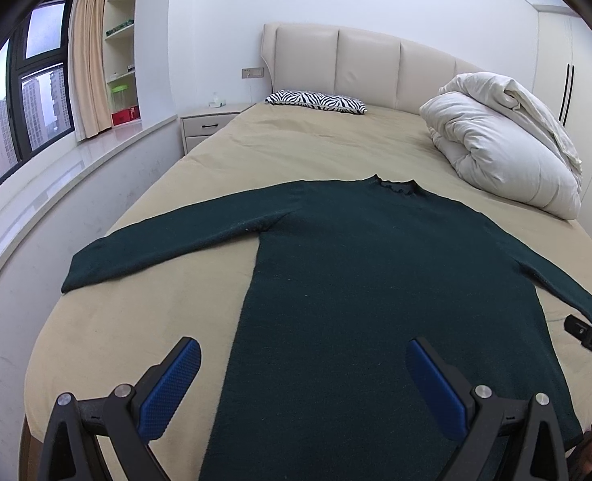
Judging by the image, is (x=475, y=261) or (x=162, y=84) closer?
(x=475, y=261)

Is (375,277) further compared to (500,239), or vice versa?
(500,239)

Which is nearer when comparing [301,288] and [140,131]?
[301,288]

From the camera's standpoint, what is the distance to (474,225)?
410mm

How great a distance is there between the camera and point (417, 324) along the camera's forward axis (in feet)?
0.78

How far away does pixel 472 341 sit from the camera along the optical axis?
0.22 metres

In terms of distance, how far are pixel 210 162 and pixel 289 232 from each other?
36.2cm

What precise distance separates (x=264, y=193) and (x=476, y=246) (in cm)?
39.4

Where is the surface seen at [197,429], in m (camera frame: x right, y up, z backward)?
(-0.084, -0.152, -0.149)

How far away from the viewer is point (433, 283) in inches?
11.28

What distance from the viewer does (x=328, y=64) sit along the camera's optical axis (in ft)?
4.59

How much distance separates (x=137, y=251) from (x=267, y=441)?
292mm

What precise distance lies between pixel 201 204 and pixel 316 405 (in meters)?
0.35

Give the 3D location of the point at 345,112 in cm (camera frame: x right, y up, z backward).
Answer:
(27.4, 74.4, -127.8)

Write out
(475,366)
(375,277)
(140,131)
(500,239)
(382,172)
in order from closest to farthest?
1. (475,366)
2. (375,277)
3. (500,239)
4. (382,172)
5. (140,131)

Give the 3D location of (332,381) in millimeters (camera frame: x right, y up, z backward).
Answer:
(32, -122, -189)

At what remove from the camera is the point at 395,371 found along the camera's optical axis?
0.20 metres

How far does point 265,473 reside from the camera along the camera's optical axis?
12.2cm

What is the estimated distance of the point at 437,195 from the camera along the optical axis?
0.51m

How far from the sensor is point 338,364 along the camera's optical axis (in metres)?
0.20

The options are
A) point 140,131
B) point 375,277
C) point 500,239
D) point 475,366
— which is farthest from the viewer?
point 140,131

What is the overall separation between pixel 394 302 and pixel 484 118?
68.9 centimetres

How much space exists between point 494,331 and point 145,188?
1684mm
